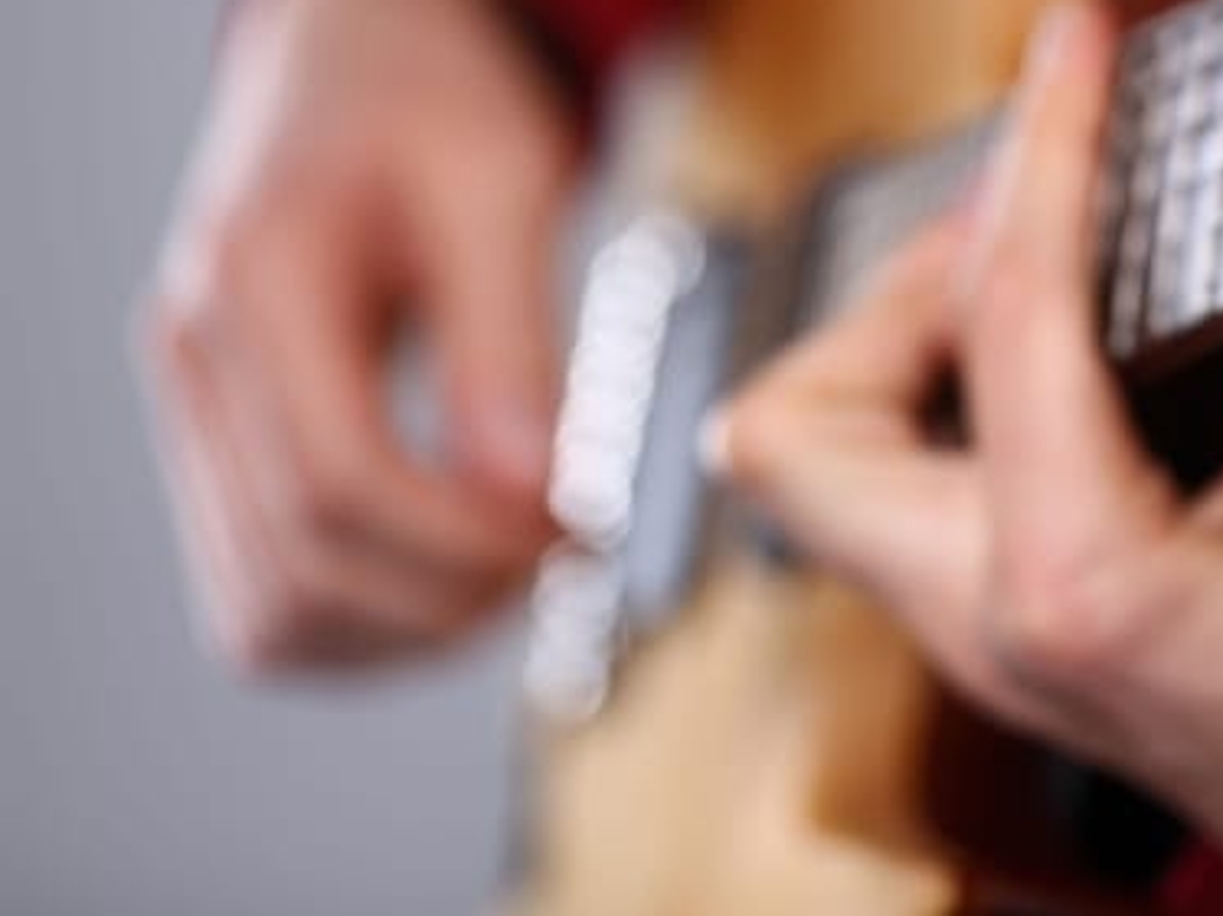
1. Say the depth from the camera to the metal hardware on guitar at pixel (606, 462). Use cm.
70 cm
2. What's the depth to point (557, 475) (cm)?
70 cm
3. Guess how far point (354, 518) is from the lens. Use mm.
665 mm
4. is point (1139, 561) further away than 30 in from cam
no
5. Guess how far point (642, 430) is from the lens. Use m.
0.69 m
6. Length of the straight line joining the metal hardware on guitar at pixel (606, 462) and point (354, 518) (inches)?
2 in
